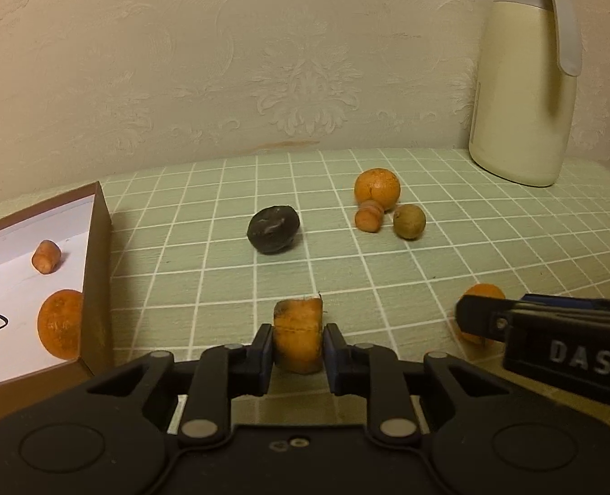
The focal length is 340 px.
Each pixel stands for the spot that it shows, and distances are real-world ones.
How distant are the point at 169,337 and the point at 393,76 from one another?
387 millimetres

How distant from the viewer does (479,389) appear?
3.01 inches

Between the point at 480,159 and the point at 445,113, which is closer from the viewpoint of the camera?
the point at 480,159

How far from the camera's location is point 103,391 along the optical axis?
0.234 ft

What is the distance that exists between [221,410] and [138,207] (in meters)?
0.29

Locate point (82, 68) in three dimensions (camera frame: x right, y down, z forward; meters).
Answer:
(-0.281, -0.230, 0.312)

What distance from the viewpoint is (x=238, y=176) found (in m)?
0.35

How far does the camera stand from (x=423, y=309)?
19.3cm

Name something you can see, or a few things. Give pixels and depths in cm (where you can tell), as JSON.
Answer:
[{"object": "cream thermos jug", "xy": [525, 81], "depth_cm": 26.7}, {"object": "dark wrinkled fruit", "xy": [272, 230], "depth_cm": 22.8}, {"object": "greenish round fruit", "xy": [408, 221], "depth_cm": 23.7}, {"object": "brown box", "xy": [98, 262]}, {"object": "stubby orange carrot chunk", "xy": [297, 337], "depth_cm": 13.7}]

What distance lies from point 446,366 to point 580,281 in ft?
0.69

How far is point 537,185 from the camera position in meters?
0.33

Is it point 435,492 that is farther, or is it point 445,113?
point 445,113

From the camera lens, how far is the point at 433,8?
325 mm

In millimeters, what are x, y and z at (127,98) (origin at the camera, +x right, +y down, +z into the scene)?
(-223, -188, 351)

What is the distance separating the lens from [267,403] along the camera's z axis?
0.482 feet

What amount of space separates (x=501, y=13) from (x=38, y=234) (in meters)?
0.53

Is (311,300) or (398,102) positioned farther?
(398,102)

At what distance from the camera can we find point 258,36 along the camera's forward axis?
335mm
